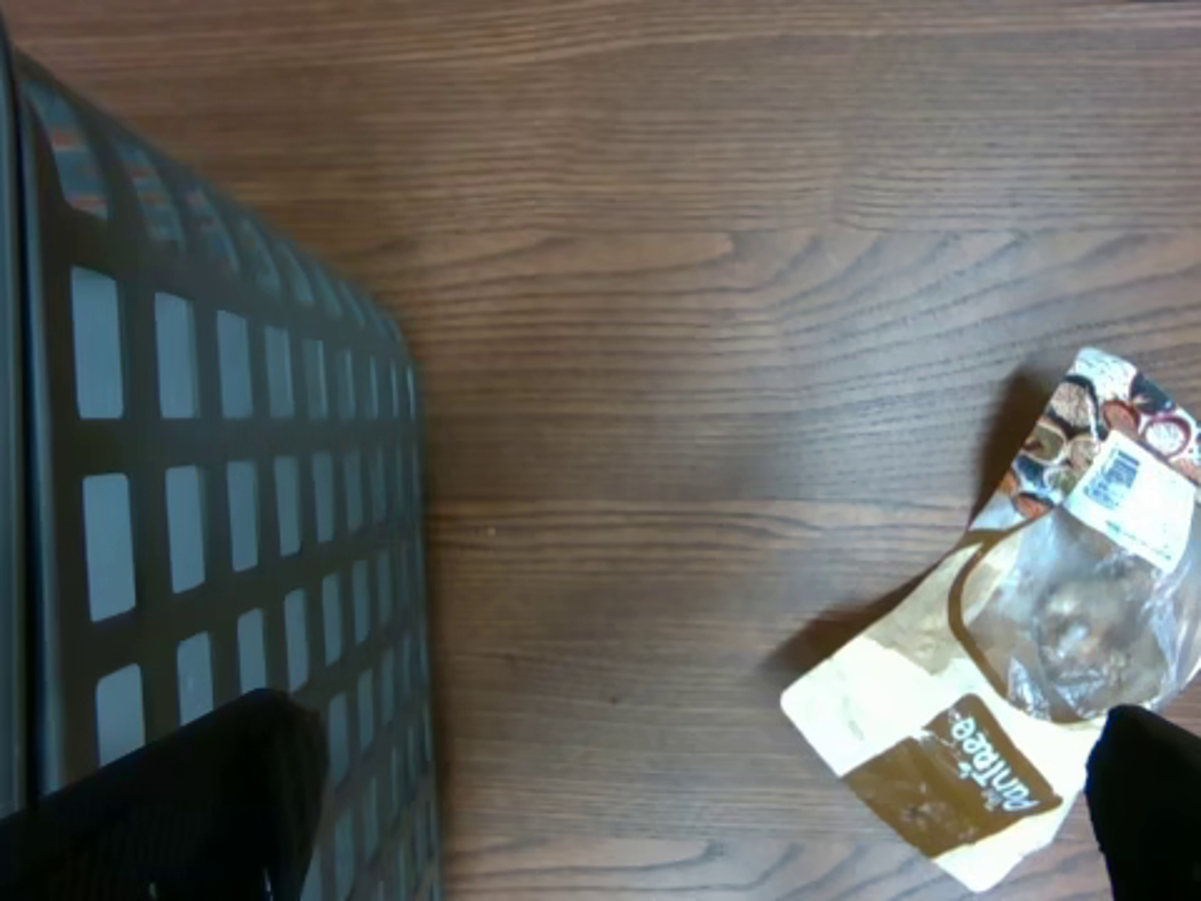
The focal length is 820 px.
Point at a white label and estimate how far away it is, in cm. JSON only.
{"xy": [1132, 499], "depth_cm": 32.1}
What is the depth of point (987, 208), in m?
0.366
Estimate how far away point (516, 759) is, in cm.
38.7
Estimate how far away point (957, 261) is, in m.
0.367
